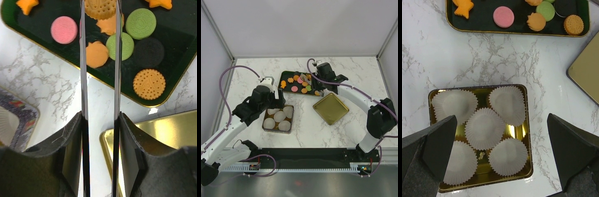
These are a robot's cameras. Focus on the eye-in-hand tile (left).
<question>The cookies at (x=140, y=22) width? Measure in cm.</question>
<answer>Somewhere near 4.7 centimeters.</answer>
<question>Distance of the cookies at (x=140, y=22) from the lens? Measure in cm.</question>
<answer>Roughly 25.2 centimeters.</answer>
